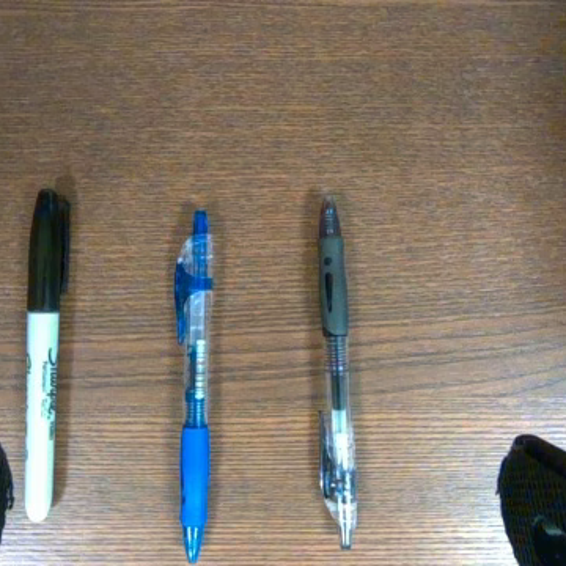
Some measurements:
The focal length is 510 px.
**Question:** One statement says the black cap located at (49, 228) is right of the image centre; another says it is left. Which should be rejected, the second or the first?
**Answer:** The first

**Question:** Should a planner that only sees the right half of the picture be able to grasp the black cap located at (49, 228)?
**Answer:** No

